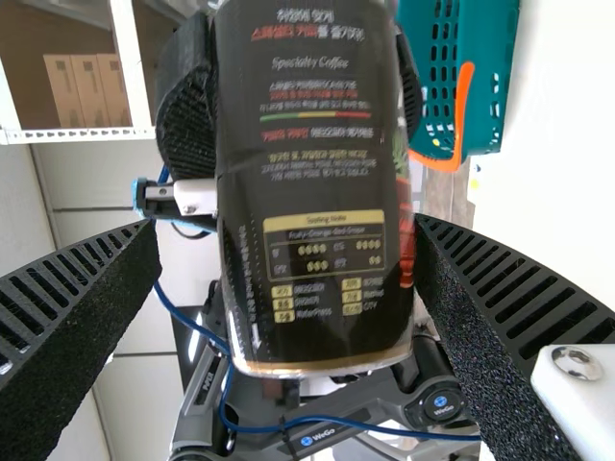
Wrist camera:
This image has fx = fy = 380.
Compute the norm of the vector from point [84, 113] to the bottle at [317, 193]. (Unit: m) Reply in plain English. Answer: Straight-line distance, point [84, 113] to the bottle at [317, 193]: 1.202 meters.
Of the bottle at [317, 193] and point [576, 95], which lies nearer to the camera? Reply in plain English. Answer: The nearer to the camera, of the bottle at [317, 193] and point [576, 95], is the bottle at [317, 193].
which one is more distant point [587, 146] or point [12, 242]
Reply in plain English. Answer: Of the two, point [587, 146] and point [12, 242], the farther is point [12, 242].
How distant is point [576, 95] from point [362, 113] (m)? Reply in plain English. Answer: The actual distance between point [362, 113] and point [576, 95] is close to 0.351 meters.
